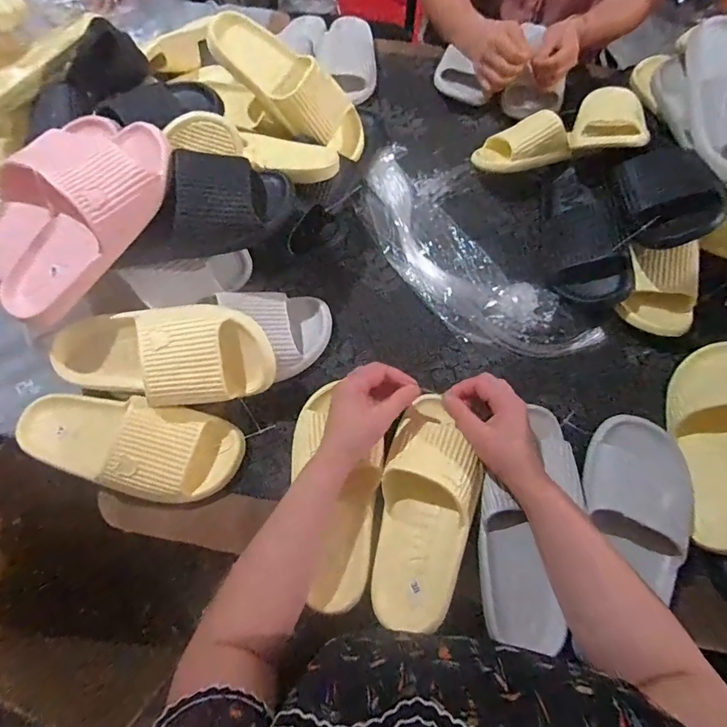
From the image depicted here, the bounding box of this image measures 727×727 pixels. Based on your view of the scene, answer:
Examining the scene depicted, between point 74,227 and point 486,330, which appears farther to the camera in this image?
point 486,330

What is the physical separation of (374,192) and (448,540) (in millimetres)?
518

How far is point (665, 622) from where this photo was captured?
401 millimetres

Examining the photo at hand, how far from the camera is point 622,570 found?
1.380ft

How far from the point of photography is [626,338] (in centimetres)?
63.1

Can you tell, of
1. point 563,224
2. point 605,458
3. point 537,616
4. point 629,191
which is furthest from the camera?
point 563,224

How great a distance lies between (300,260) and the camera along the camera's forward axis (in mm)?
621

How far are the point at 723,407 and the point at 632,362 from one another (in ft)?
0.426

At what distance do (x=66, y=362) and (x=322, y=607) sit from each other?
1.328 feet

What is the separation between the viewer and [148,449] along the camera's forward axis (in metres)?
0.486

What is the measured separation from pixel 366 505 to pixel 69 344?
15.67 inches

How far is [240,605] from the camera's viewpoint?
0.417 m

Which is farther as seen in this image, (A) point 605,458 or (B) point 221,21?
(B) point 221,21

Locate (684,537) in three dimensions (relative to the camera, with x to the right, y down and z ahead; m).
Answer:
(0.328, 0.178, 0.460)

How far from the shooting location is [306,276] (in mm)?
637

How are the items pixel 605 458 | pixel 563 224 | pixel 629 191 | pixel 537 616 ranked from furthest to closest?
pixel 563 224 → pixel 629 191 → pixel 605 458 → pixel 537 616

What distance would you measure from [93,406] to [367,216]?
462 millimetres

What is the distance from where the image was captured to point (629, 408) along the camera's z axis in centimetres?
57.4

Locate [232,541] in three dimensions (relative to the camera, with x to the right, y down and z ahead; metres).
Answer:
(-0.168, 0.228, 0.578)

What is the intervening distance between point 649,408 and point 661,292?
0.511ft

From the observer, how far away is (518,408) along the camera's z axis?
0.484 metres

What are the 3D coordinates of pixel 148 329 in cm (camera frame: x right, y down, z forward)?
(-23.3, -3.7, 48.7)

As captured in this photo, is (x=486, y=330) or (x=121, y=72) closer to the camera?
(x=486, y=330)
